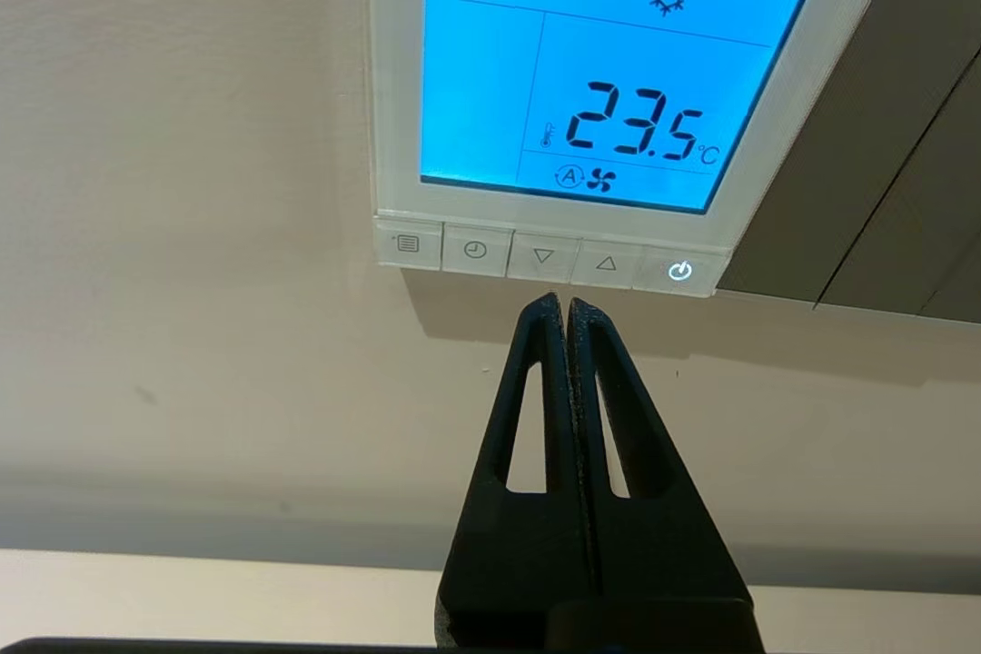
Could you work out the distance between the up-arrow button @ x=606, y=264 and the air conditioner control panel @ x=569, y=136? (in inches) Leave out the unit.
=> 1.4
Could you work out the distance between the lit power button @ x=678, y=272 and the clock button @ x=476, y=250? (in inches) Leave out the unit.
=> 2.0
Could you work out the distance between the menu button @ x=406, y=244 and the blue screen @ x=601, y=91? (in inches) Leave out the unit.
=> 2.2
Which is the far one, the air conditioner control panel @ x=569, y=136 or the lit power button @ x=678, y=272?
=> lit power button
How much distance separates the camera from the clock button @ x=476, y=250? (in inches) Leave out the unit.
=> 5.7
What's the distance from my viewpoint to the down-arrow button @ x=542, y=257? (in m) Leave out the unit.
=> 0.145
